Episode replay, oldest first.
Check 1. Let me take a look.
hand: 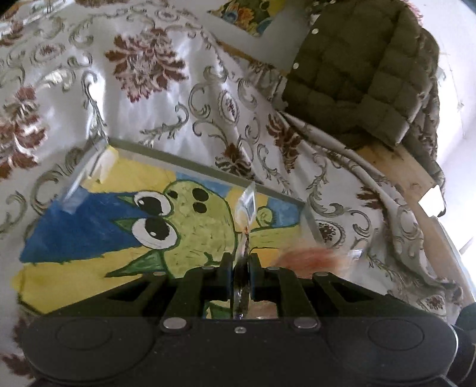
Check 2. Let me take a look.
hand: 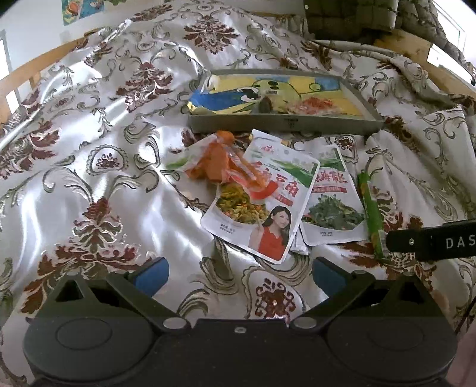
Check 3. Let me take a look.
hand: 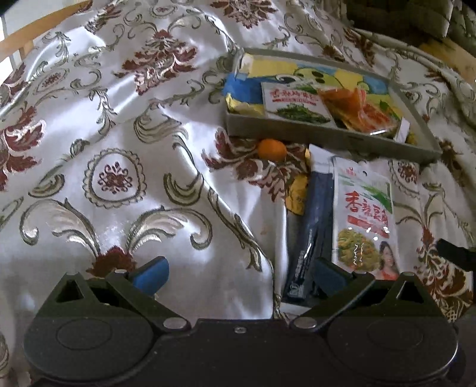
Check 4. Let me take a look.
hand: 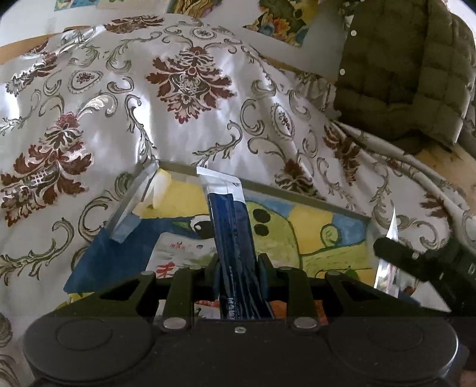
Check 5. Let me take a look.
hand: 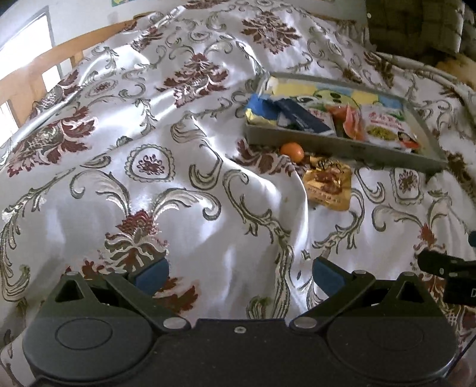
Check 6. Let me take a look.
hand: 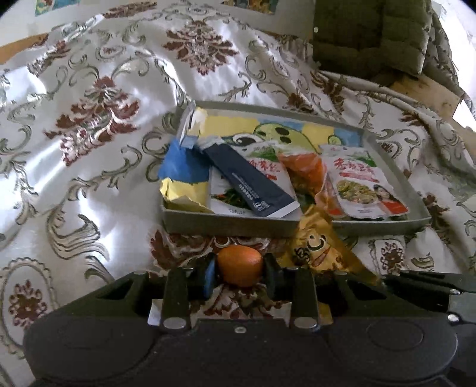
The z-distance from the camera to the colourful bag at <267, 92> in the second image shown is 17.2 inches.
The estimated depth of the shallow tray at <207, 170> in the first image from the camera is 12.7 inches.
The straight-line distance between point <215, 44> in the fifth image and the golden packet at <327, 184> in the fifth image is 17.3 inches.
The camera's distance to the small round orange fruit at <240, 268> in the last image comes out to 5.1 inches.
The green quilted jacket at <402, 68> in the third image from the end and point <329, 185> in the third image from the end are 15.5 inches apart.
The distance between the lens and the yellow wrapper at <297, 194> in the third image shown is 8.5 inches.
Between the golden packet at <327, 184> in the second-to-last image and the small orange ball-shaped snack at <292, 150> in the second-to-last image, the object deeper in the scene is the small orange ball-shaped snack.
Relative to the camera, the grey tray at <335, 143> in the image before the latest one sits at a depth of 11.2 inches.
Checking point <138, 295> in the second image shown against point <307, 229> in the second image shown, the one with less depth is point <138, 295> in the second image shown.
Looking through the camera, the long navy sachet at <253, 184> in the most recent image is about 9.2 inches away.
